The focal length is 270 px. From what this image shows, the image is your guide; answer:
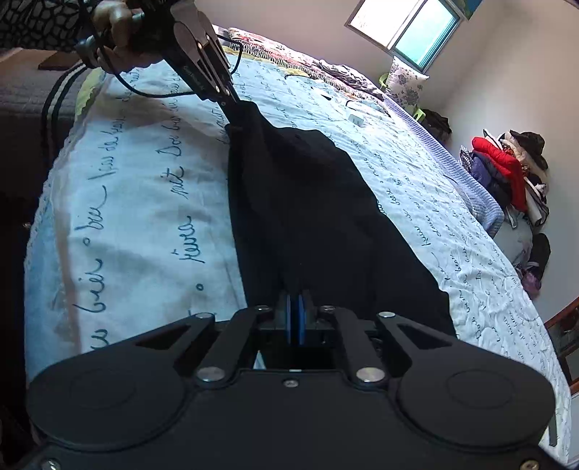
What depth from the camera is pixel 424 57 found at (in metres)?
2.167

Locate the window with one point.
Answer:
(405,30)

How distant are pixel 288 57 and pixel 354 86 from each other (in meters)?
0.391

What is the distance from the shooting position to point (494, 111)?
2034 mm

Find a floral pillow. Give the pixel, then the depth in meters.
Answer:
[406,83], 2.096 meters

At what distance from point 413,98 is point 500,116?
40.41 inches

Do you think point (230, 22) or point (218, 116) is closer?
point (218, 116)

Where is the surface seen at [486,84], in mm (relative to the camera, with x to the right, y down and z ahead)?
(2176, -1677, 2079)

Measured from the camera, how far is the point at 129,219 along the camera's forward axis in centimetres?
15.7

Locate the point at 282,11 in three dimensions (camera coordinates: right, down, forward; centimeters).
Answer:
(-7.8, -173.1, 156.4)

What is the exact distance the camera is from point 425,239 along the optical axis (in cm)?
36.4

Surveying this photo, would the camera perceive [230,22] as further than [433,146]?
Yes

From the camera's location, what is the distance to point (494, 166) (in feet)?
5.099

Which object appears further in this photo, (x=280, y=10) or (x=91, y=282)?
(x=280, y=10)

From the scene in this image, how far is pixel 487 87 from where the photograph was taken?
206.0cm

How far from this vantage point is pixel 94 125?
0.197 m

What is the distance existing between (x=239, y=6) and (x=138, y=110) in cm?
198.1

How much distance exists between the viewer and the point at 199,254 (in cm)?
16.8

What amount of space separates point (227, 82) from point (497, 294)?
1.833 feet
